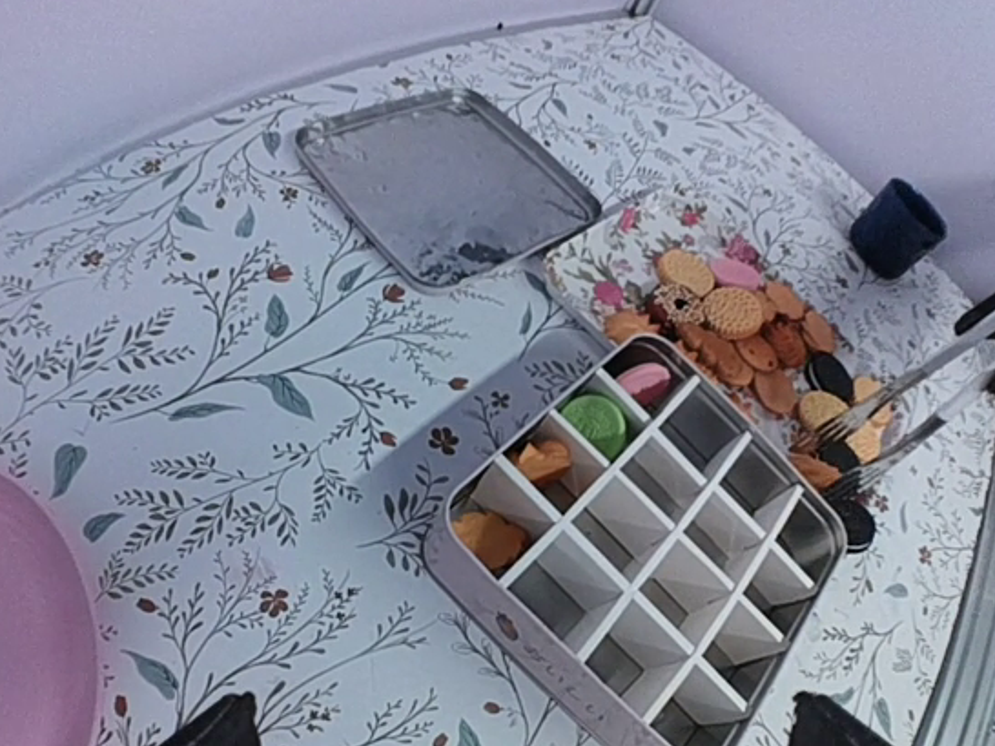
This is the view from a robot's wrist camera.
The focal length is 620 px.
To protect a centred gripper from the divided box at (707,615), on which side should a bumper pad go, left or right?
right

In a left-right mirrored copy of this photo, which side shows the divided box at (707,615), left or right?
left

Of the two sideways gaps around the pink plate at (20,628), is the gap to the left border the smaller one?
yes

